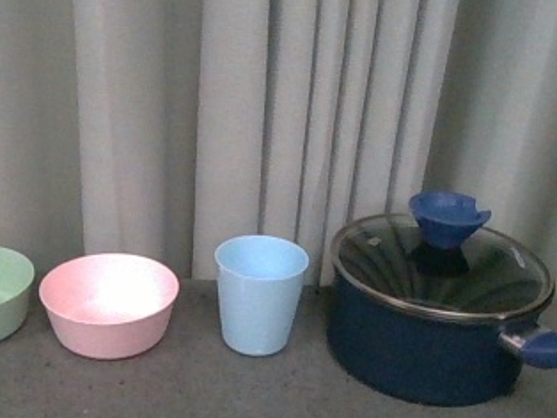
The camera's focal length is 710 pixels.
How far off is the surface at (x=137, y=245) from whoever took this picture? Looks like 26.4 in.
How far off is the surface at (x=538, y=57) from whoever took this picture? Looks like 24.3 in.
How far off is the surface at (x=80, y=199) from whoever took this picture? Looks like 26.5 in.
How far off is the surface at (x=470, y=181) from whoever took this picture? Looks like 27.0 in.
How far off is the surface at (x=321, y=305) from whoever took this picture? Looks like 25.8 in.
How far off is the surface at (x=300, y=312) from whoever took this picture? Looks like 25.2 in.
